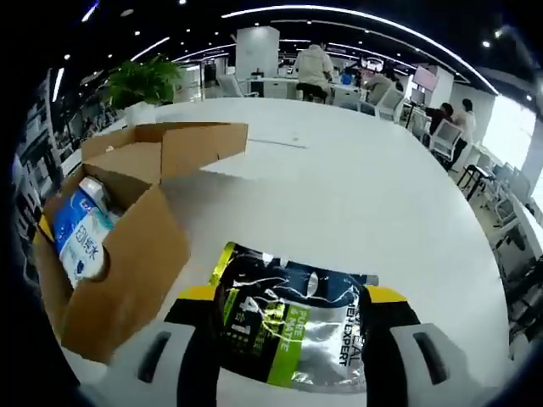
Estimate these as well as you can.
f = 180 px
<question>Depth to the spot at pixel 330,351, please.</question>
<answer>Looks like 0.112 m.</answer>
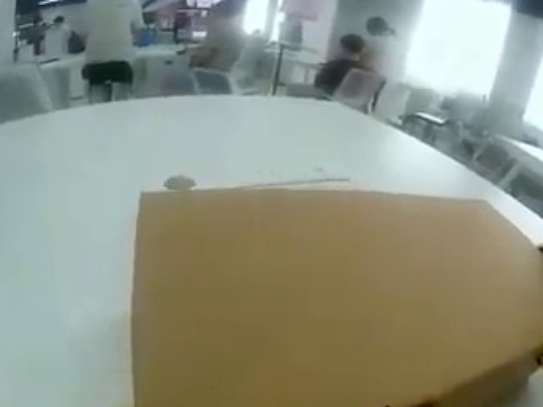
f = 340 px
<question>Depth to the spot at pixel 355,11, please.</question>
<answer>Looks like 3.996 m.</answer>
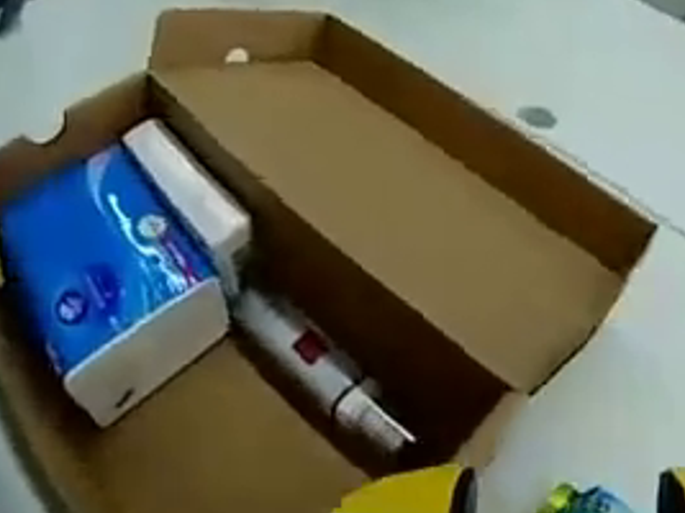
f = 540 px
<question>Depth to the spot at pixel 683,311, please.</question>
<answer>Looks like 0.332 m.</answer>
